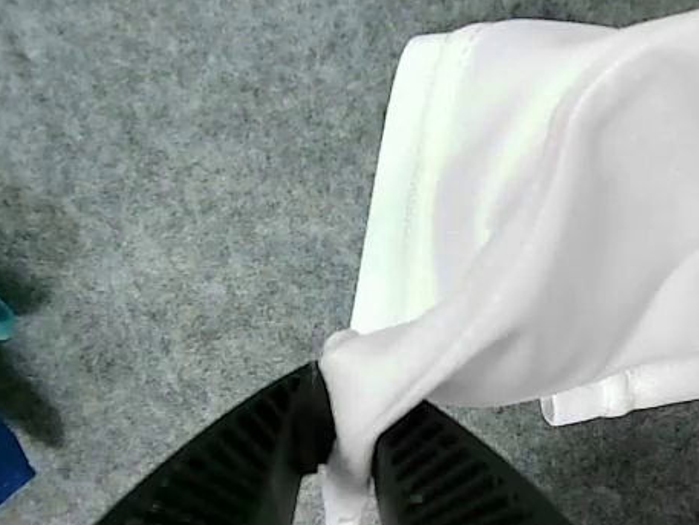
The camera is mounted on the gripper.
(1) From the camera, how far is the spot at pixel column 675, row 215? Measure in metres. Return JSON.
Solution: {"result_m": 0.142}
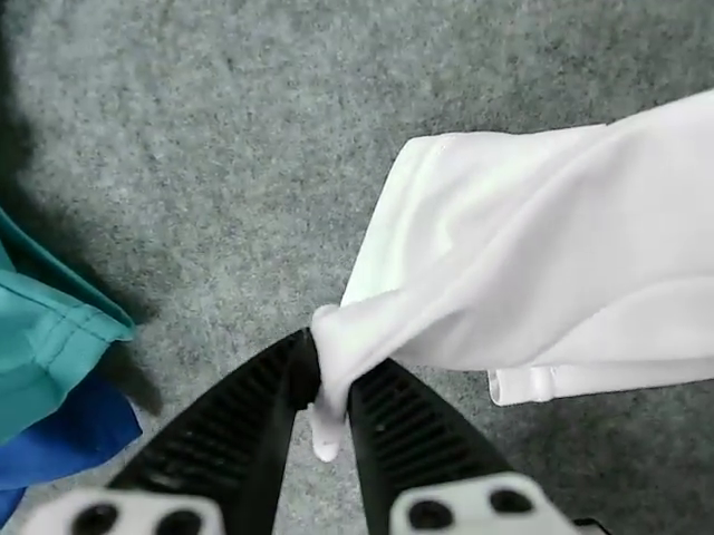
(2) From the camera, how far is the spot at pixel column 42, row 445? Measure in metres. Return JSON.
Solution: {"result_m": 0.172}
